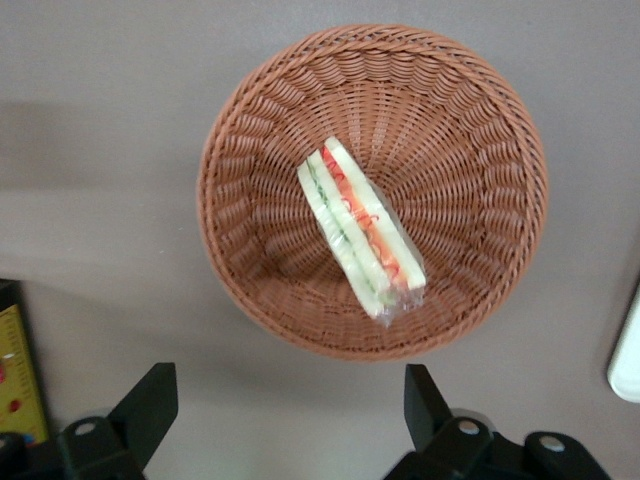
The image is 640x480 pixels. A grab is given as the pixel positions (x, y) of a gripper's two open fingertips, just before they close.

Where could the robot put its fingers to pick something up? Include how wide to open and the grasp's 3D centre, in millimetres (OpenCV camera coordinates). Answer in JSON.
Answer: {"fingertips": [[336, 271], [408, 229]], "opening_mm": 64, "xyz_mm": [37, 4, 295]}

